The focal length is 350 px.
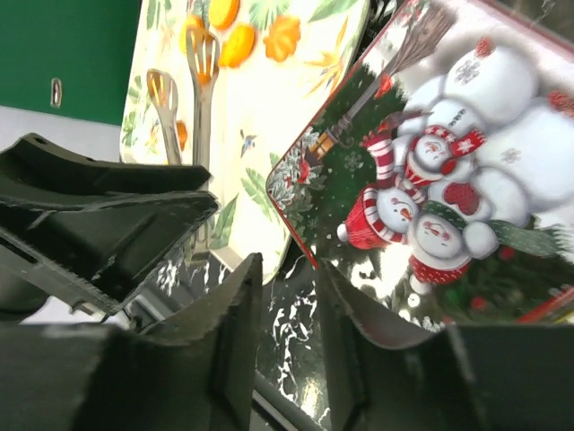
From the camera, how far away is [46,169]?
21.3 centimetres

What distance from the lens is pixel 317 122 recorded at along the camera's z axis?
9.17 inches

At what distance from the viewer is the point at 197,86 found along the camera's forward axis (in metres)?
0.398

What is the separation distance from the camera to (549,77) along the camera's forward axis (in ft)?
0.487

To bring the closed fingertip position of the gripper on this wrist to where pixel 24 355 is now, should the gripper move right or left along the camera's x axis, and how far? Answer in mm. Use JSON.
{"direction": "left", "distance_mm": 23}

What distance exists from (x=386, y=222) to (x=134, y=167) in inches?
6.56

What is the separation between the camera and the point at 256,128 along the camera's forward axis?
367 mm

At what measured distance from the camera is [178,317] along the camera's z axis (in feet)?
0.276

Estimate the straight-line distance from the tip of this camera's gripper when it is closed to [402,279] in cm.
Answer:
7.6

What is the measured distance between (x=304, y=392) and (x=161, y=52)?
500 mm

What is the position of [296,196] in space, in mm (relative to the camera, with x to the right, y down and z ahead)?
(4, -16, 241)

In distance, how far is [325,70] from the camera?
0.304m

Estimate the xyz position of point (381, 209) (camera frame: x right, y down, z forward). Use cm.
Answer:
(5.2, -0.6, 20.1)

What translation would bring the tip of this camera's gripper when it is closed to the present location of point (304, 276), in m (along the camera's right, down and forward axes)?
(0.015, 0.034, 0.183)

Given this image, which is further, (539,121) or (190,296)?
(190,296)

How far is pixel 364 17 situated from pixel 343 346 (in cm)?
27.7

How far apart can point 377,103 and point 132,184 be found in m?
0.166

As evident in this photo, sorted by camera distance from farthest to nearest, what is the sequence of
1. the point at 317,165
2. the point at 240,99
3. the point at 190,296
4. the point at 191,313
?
the point at 190,296, the point at 240,99, the point at 317,165, the point at 191,313

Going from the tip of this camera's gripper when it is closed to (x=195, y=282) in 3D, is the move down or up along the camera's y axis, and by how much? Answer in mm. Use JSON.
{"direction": "down", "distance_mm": 66}

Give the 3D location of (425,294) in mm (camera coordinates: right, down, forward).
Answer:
(70, 39, 181)

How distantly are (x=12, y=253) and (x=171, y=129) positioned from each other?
31.9 cm

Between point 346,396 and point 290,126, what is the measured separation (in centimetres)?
29.6

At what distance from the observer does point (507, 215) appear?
15.7 cm

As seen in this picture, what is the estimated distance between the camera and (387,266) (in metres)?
0.196

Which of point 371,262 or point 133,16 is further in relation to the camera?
point 133,16

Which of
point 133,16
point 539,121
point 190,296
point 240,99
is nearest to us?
point 539,121

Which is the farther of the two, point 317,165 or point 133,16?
point 133,16
